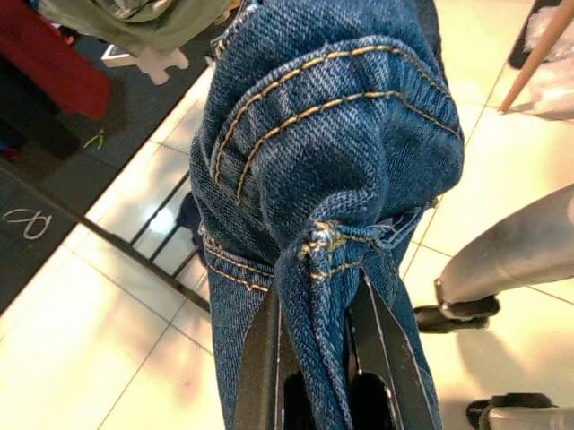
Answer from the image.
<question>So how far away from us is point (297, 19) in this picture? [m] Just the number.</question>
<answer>0.073</answer>
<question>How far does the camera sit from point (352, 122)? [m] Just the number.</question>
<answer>0.070</answer>
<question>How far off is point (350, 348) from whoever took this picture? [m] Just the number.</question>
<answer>0.069</answer>
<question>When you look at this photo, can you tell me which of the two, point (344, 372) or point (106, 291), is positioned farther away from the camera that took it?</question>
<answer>point (106, 291)</answer>
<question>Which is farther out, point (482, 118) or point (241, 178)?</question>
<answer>point (482, 118)</answer>
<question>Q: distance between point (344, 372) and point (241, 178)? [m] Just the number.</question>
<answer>0.049</answer>
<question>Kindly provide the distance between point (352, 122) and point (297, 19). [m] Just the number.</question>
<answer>0.024</answer>
